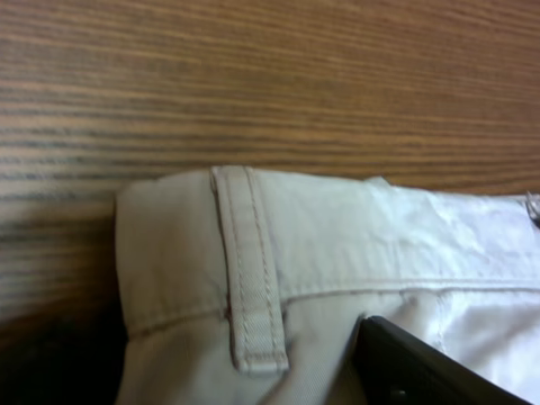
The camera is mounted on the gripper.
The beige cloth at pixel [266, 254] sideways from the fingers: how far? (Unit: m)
0.013 m to the right
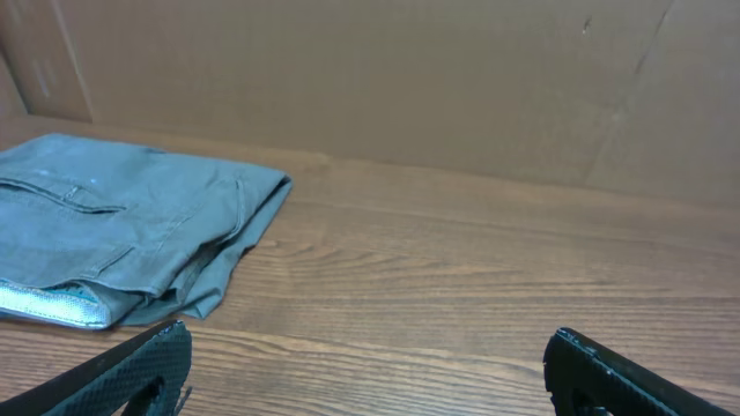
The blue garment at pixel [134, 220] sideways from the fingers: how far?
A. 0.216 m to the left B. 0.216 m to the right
A
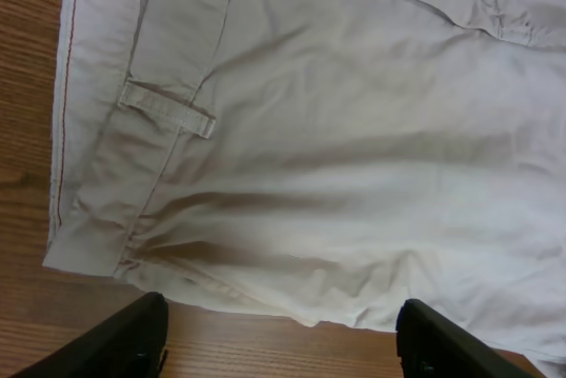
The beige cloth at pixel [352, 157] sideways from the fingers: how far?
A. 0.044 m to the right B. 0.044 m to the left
A
